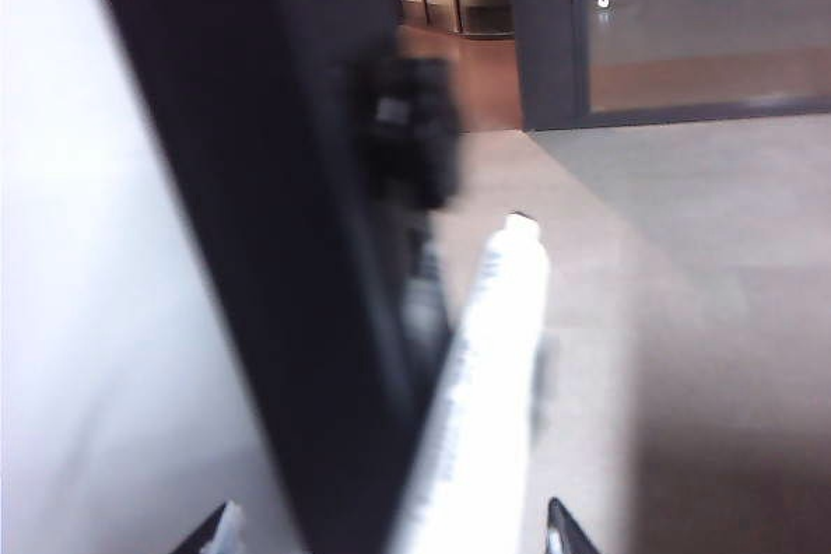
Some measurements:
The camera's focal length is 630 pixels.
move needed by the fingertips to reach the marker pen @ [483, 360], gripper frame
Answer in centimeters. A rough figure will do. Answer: Right 1 cm, up 0 cm and forward 3 cm
